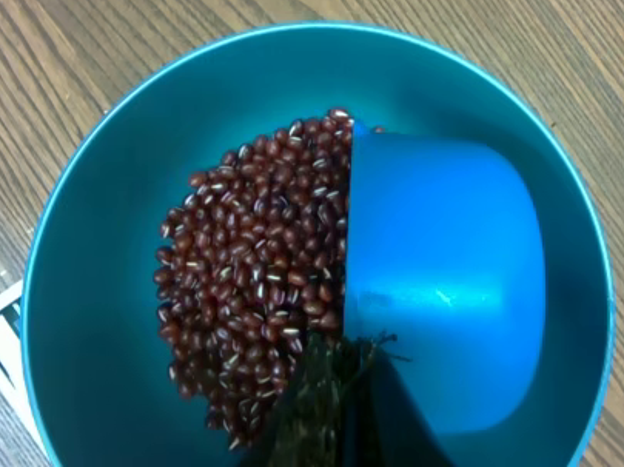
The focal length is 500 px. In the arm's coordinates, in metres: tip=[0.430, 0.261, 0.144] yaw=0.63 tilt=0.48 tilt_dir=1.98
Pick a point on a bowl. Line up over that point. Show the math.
Bowl: at (265, 79)
Going straight down, the gripper lands at: (332, 293)
Gap right in the image ≈ -0.024 m
Gap up in the image ≈ 0.074 m
Image right, in the arm's axes = (cos(yaw), sin(yaw)) = (cos(0.63), sin(0.63)) = (0.808, 0.589)
Image up, in the arm's axes = (-sin(yaw), cos(yaw)) = (-0.589, 0.808)
Move = gap right × image right + gap up × image up = -0.024 × (0.808, 0.589) + 0.074 × (-0.589, 0.808) = (-0.063, 0.046) m
Goal = tip + move = (0.430, 0.261) + (-0.063, 0.046) = (0.367, 0.307) m
Length of the move = √((-0.063)² + 0.046²) = 0.078 m
Lined up before the move (within 0.02 m)? 0.078 ≥ 0.02, so no
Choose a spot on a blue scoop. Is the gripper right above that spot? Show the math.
Blue scoop: at (444, 241)
Going straight down, the gripper lands at: (332, 293)
Gap right in the image ≈ 0.020 m
Gap up in the image ≈ 0.024 m
Image right, in the arm's axes = (cos(yaw), sin(yaw)) = (cos(0.63), sin(0.63)) = (0.808, 0.589)
Image up, in the arm's axes = (-sin(yaw), cos(yaw)) = (-0.589, 0.808)
Move = gap right × image right + gap up × image up = 0.020 × (0.808, 0.589) + 0.024 × (-0.589, 0.808) = (0.002, 0.031) m
Goal = tip + move = (0.430, 0.261) + (0.002, 0.031) = (0.432, 0.292) m
Length of the move = √(0.002² + 0.031²) = 0.031 m
Lined up (within 0.02 m)? 0.031 ≥ 0.02, so no
